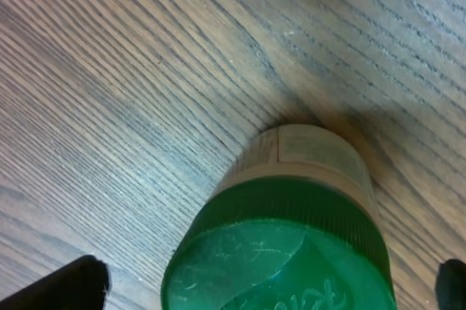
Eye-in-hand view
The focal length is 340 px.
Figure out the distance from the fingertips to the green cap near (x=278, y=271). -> 13 millimeters
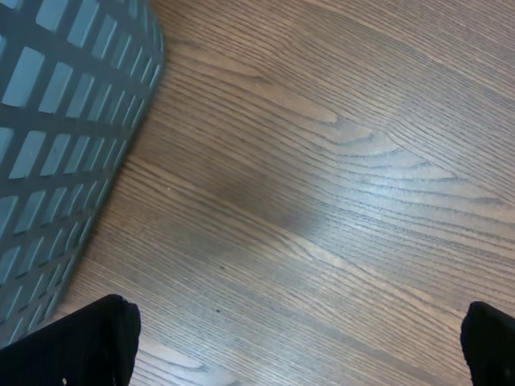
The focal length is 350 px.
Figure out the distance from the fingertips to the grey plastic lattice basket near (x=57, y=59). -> 167 millimeters
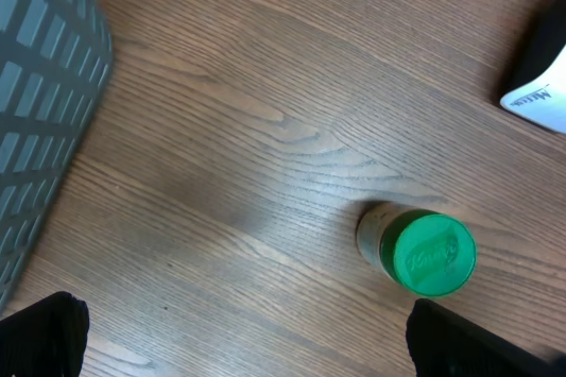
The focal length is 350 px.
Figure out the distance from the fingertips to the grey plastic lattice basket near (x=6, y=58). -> 167 millimeters
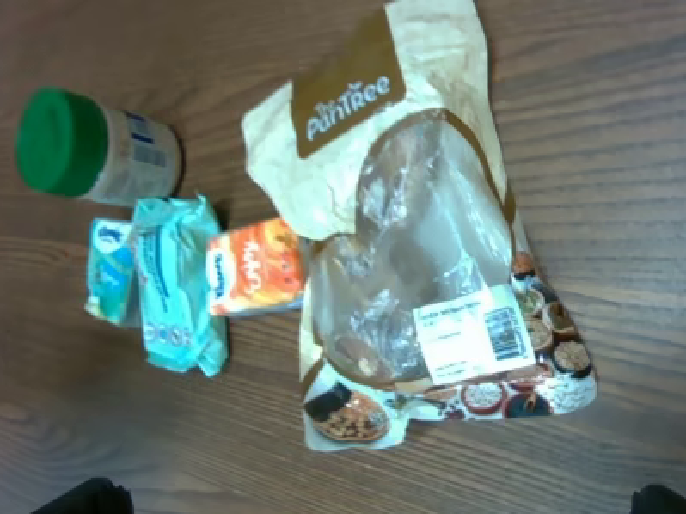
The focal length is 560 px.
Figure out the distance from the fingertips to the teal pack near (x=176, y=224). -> 313 millimeters
